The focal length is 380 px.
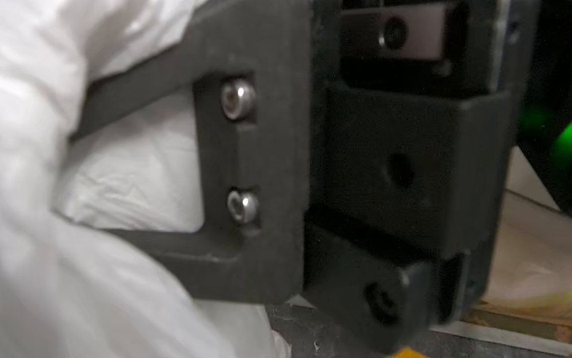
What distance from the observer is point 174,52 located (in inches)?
2.56

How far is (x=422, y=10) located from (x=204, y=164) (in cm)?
5.0

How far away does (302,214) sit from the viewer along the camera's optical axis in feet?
0.27

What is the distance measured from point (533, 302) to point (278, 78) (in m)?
0.29

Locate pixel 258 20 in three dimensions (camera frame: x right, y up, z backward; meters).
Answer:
(-0.005, 0.026, -0.067)

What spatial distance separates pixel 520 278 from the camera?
0.26 meters

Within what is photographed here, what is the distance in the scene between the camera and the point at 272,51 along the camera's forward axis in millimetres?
70

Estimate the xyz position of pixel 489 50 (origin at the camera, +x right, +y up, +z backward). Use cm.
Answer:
(3.2, 1.9, -6.4)

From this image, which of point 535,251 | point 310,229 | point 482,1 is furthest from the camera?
point 535,251

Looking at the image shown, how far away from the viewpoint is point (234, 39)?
6.7 cm

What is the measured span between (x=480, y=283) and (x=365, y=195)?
28 millimetres

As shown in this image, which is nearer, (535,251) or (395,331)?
(395,331)

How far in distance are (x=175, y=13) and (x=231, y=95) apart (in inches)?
0.65

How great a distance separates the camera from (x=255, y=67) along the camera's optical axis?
0.07 m

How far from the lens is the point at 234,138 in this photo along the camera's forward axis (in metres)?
0.07

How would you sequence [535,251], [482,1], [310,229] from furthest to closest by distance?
[535,251], [310,229], [482,1]

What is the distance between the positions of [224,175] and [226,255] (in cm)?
1.6

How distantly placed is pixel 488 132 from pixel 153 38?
5.8 cm

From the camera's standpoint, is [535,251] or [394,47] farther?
[535,251]

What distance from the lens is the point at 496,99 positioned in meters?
0.07

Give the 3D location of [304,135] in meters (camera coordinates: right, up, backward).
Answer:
(0.003, 0.008, -0.078)

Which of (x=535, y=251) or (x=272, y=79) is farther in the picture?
(x=535, y=251)

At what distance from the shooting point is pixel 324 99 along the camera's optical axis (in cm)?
8.1
